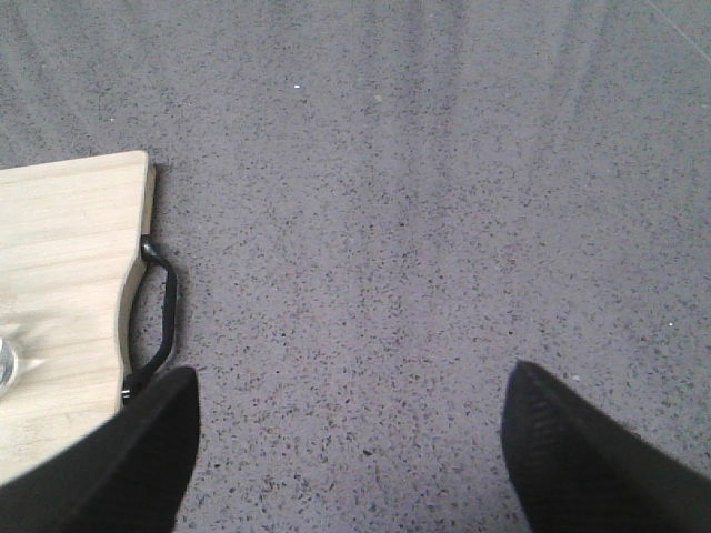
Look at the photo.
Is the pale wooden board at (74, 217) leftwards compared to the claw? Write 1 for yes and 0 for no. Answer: 1
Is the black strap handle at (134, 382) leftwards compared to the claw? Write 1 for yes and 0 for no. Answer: 1
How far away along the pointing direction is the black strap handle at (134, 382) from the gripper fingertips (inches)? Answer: 5.6 inches more.
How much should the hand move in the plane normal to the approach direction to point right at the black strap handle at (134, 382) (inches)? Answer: Shift 4.5 inches to the left and 3.5 inches down.
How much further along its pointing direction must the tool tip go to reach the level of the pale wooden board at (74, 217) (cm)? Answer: It's 24.1 centimetres.
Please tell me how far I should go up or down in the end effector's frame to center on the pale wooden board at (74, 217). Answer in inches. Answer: The gripper's vertical error to the pale wooden board at (74, 217), expressed in its own frame, is 1.2 inches down.
